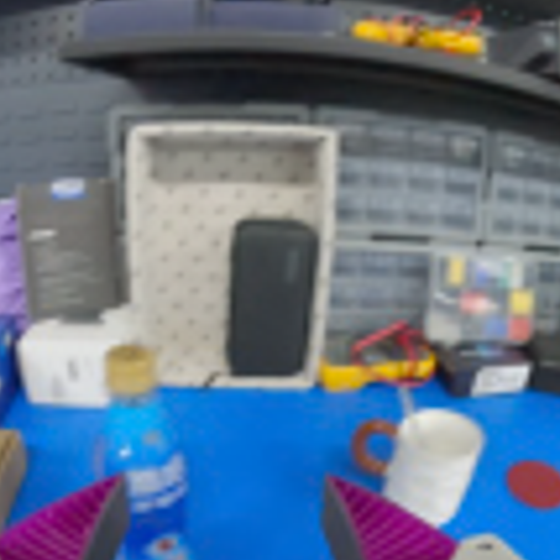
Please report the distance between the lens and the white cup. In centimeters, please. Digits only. 35.9
